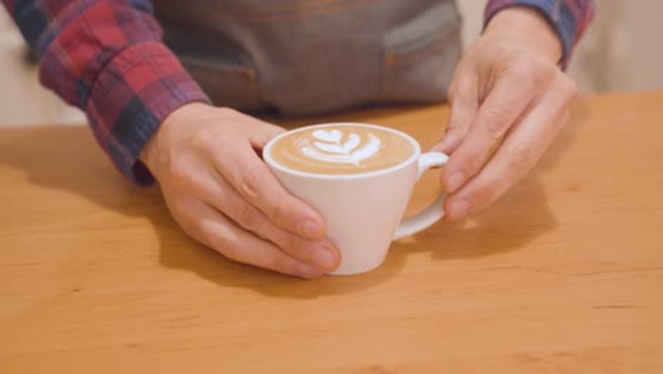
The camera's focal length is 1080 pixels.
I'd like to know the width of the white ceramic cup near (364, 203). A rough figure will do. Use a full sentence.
The estimated width of the white ceramic cup near (364, 203) is 9 centimetres.
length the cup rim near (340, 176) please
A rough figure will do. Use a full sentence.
The object referred to as the cup rim near (340, 176) is roughly 10 centimetres long.
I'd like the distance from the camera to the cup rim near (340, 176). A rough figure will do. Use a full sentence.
The distance between the camera and the cup rim near (340, 176) comes out to 62 centimetres.
